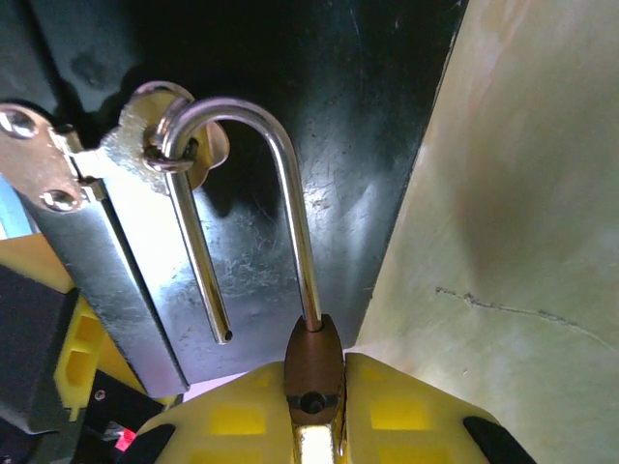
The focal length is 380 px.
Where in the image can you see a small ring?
(165,162)

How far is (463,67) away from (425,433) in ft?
0.216

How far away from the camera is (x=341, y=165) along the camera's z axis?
0.085m

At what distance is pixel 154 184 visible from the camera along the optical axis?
2.89 inches

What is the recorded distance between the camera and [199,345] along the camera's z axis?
0.124m

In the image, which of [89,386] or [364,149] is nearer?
[364,149]

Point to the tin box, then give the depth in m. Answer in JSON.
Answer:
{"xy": [377, 106], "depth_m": 0.077}

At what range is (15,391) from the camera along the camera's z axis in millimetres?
95

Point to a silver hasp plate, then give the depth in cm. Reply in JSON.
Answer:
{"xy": [34, 159], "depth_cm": 6.6}

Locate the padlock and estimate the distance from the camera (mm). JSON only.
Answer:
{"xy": [311, 362], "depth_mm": 79}

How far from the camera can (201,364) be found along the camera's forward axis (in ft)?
0.437

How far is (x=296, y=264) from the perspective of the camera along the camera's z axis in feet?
0.269

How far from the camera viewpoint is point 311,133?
0.076 metres

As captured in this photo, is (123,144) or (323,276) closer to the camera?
(123,144)

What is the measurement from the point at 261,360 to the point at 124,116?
0.329 feet

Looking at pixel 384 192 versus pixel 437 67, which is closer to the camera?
pixel 437 67

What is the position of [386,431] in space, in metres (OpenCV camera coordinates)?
(0.012, 0.032, 0.060)

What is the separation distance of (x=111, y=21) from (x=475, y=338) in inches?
3.50

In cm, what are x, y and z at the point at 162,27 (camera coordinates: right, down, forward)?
(-2.3, -3.1, 5.7)

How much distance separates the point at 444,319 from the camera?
92 mm

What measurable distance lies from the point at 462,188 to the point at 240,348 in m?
0.091
